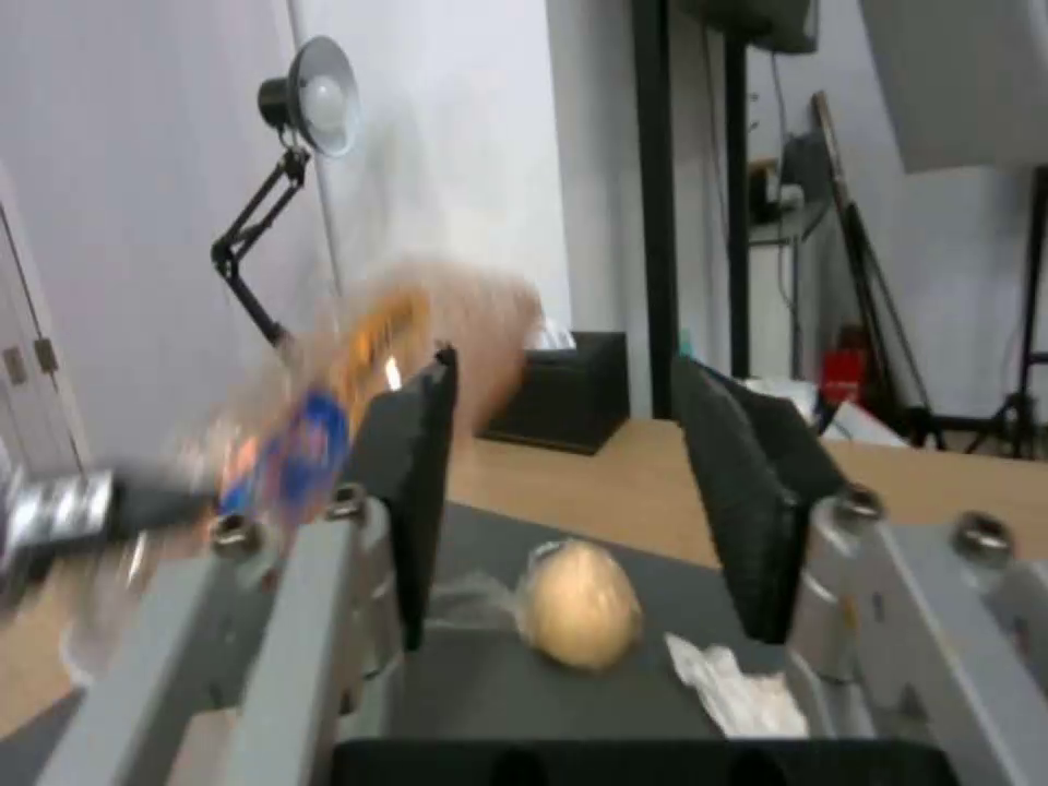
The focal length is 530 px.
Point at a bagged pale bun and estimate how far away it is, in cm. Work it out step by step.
Location: (580, 609)
Edge pixels: (531, 574), (634, 638)
Span in the image = √((634 - 531)² + (638 - 574)²) = 121 px
Physical span ≈ 8.4 cm
Distance = focal length × physical span / span in the image = 530 × 8.4 / 121 = 36.8 cm
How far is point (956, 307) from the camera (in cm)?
229.7
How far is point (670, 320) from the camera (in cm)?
83.9
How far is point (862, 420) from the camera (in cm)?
157.3
